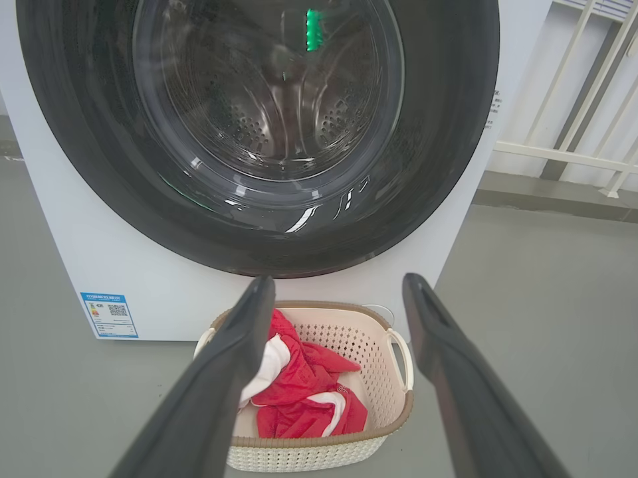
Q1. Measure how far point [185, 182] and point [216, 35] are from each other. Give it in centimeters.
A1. 18.0

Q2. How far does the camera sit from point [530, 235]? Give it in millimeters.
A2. 1222

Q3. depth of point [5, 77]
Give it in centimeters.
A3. 37.0

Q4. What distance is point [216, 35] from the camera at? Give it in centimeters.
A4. 39.3

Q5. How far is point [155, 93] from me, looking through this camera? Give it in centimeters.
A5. 41.0

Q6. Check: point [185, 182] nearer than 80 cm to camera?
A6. yes

